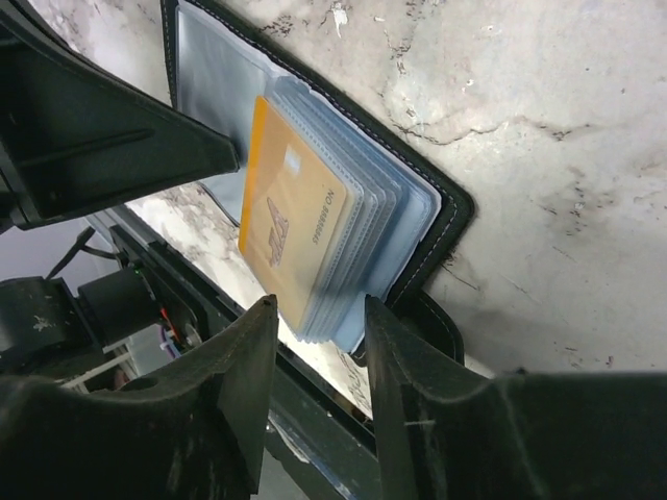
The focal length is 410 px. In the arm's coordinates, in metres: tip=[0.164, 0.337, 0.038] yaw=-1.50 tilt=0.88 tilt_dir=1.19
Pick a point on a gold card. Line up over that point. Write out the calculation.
Gold card: pixel (295, 197)
Where the gripper would land: (334, 298)
Error right in the image ≈ -0.016 m
Error up in the image ≈ 0.036 m
Image right, in the arm's axes = (cos(yaw), sin(yaw)) = (cos(-1.50), sin(-1.50)) = (0.071, -0.997)
Image up, in the arm's axes = (-sin(yaw), cos(yaw)) = (0.997, 0.071)
Move = error right × image right + error up × image up = -0.016 × (0.071, -0.997) + 0.036 × (0.997, 0.071) = (0.035, 0.019) m
New position = tip + move = (0.164, 0.337) + (0.035, 0.019) = (0.199, 0.356) m
Length of the move = √(0.035² + 0.019²) = 0.040 m
Lined up before the move (within 0.02 m)? 0.040 ≥ 0.02, so no
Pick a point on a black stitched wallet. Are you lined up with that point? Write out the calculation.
Black stitched wallet: pixel (200, 59)
Where the gripper would land: (334, 298)
Error right in the image ≈ -0.097 m
Error up in the image ≈ 0.077 m
Image right, in the arm's axes = (cos(yaw), sin(yaw)) = (cos(-1.50), sin(-1.50)) = (0.071, -0.997)
Image up, in the arm's axes = (-sin(yaw), cos(yaw)) = (0.997, 0.071)
Move = error right × image right + error up × image up = -0.097 × (0.071, -0.997) + 0.077 × (0.997, 0.071) = (0.070, 0.102) m
New position = tip + move = (0.164, 0.337) + (0.070, 0.102) = (0.234, 0.439) m
Length of the move = √(0.070² + 0.102²) = 0.124 m
Lined up (within 0.02 m)? 0.124 ≥ 0.02, so no
